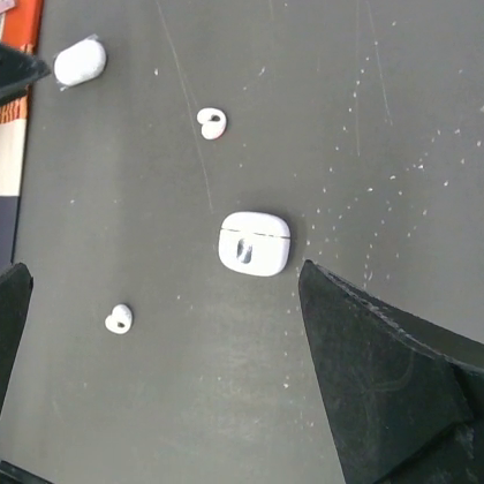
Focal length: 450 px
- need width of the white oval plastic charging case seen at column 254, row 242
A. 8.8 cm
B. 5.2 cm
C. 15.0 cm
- B.
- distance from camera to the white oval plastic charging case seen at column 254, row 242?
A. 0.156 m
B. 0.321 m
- B.
